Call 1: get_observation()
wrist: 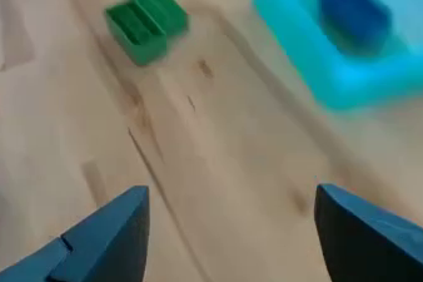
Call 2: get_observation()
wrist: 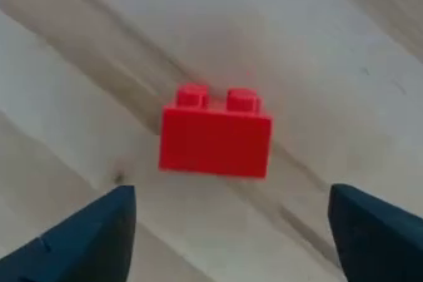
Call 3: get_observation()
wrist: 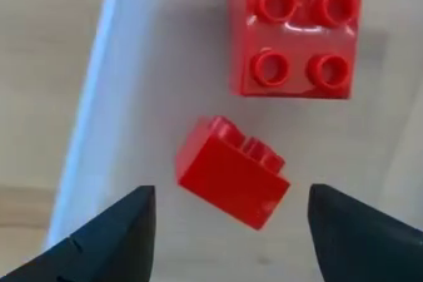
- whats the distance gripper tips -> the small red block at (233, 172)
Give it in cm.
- ~2.3 cm
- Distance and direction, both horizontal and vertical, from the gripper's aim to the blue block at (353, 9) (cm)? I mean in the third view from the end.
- 12.0 cm right / 3.5 cm up
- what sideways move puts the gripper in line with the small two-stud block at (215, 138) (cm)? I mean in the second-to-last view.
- 0.7 cm left
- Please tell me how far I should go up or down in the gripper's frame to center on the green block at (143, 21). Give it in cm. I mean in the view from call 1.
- 2.4 cm up
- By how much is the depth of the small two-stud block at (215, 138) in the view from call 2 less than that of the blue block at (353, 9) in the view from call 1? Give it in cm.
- 24.1 cm
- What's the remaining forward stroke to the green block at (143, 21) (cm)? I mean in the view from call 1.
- ~28.3 cm
